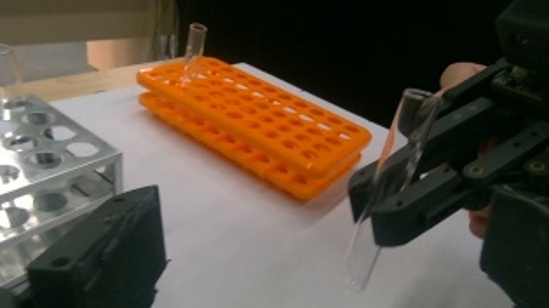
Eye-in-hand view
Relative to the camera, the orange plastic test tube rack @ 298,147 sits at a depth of 350 millimeters.
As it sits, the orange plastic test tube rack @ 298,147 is 49 millimeters tall.
